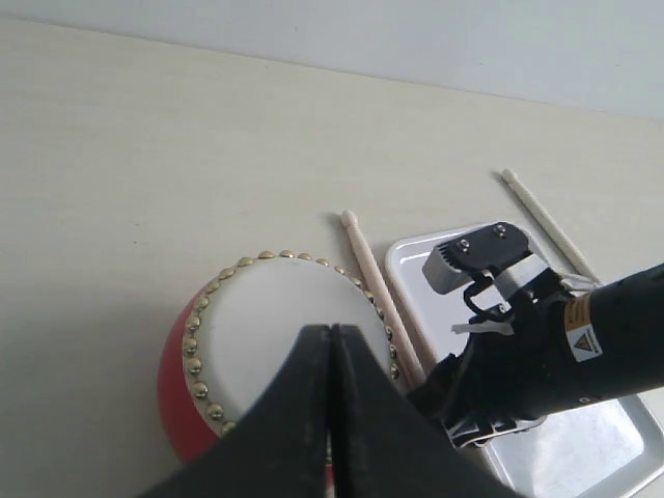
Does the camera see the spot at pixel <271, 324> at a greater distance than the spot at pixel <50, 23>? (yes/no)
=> no
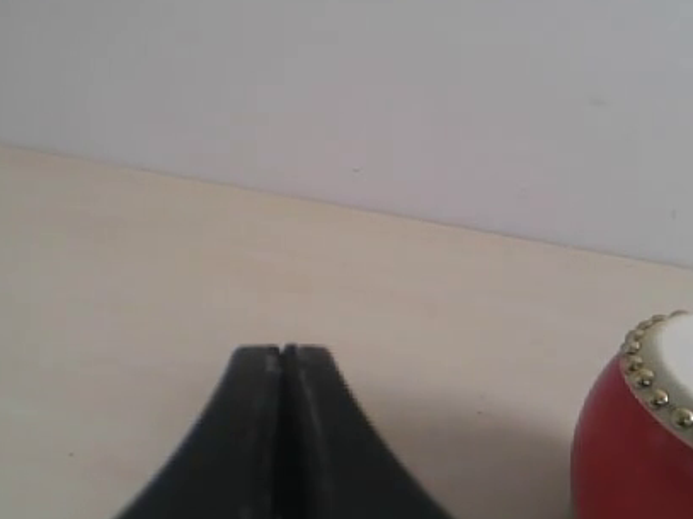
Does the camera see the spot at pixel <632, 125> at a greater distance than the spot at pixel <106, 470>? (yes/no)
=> yes
